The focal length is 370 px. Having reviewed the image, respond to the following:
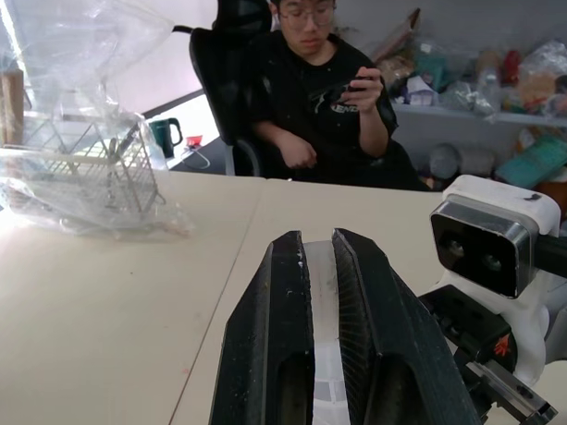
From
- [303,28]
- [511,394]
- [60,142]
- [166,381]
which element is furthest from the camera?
[303,28]

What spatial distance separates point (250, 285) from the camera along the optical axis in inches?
3.11

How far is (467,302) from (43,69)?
0.420 metres

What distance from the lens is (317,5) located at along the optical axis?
3.085 ft

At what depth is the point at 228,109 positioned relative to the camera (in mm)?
1020

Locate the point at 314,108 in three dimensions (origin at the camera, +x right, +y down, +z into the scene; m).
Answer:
(0.082, -0.280, 0.987)

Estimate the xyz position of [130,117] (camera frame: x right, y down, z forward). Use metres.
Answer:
(-0.185, -0.115, 0.442)

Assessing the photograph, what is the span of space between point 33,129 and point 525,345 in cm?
45.3

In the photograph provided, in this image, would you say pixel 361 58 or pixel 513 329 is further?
pixel 361 58

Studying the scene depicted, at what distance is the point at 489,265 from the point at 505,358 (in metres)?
0.043

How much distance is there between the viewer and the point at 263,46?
1.050 m

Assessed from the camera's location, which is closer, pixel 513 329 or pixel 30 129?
pixel 513 329

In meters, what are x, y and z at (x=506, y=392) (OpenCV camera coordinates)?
(0.089, 0.072, 0.144)

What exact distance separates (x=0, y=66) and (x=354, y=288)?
43.2 cm

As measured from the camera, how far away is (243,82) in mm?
1077

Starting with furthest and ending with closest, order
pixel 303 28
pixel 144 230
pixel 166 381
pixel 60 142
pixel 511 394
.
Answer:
1. pixel 303 28
2. pixel 144 230
3. pixel 60 142
4. pixel 166 381
5. pixel 511 394

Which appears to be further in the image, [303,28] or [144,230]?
[303,28]

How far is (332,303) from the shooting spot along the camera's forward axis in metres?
0.087

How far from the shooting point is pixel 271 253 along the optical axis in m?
0.084

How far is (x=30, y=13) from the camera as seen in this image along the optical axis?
0.348 meters

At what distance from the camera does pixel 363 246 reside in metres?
0.085

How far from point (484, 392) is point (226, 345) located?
14.0 cm

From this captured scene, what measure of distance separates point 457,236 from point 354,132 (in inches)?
36.48
